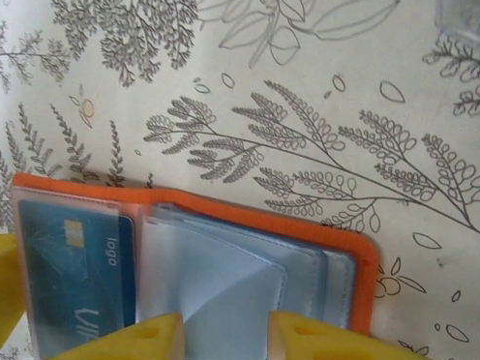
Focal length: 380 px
If a tag for the gripper must sit beside it facing away from the blue credit card at (79, 250), should it go on the gripper's left or right side?
right
Should someone behind the camera, looking the same way, grab the orange cover at (345, 240) with their right or left hand to avoid reaching across their body?
right
